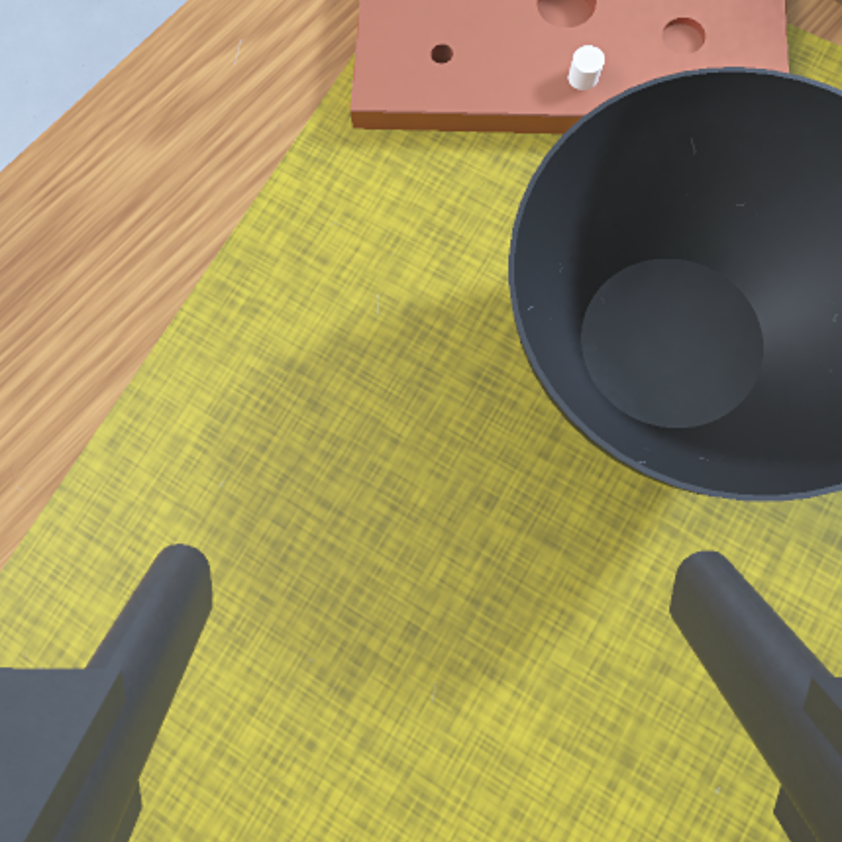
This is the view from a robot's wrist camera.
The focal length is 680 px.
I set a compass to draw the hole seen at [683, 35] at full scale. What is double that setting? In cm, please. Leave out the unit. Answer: 1.6
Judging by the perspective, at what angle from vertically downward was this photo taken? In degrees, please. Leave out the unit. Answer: 13
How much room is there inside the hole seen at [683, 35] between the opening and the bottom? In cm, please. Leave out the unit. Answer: 0.3
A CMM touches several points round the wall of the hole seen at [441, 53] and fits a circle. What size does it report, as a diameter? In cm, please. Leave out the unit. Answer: 0.9
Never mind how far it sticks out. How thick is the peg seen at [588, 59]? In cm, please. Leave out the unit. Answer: 1.1
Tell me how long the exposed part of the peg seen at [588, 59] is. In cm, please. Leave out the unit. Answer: 0.9
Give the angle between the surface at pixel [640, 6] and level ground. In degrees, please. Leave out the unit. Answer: 0
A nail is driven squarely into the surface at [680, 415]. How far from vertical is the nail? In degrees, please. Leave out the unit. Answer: 0
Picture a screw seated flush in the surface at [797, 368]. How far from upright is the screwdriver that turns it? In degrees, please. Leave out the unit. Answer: 53
